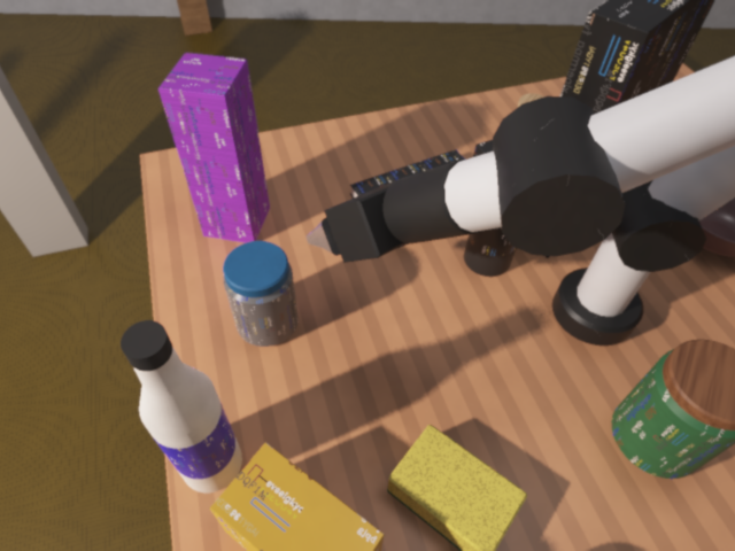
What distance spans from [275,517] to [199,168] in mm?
391

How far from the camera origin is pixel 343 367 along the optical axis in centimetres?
60.5

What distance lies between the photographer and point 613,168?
1.110 feet

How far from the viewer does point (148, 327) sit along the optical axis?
1.178 feet

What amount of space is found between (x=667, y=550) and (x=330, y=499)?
31.1cm

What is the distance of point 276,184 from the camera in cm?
78.9

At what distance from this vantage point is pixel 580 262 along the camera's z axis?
2.333 feet

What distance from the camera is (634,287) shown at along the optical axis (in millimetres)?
578

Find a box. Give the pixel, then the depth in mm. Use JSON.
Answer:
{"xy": [218, 144], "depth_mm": 590}

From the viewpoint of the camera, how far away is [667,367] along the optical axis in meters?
0.48

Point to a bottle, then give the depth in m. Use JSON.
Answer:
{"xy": [182, 410], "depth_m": 0.398}

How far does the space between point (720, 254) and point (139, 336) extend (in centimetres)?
68.9

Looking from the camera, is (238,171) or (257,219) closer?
(238,171)

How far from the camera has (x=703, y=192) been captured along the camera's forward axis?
476 millimetres

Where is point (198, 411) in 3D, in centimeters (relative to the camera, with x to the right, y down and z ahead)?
(-13.0, 10.4, 40.9)

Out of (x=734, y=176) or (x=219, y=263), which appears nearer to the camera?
(x=734, y=176)

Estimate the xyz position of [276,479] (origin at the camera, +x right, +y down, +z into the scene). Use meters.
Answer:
(-0.077, 0.170, 0.451)

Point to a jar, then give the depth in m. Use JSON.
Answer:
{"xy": [690, 409], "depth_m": 0.457}

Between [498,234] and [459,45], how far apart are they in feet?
7.24
